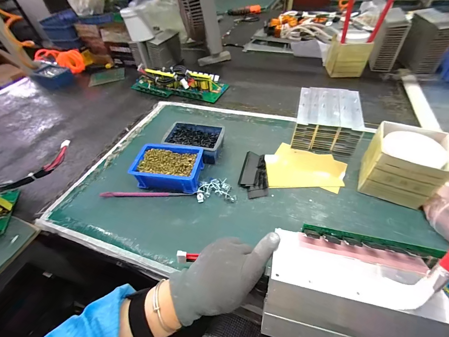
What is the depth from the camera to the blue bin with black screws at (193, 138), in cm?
54.5
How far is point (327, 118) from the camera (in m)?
0.51
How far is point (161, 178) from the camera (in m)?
0.46
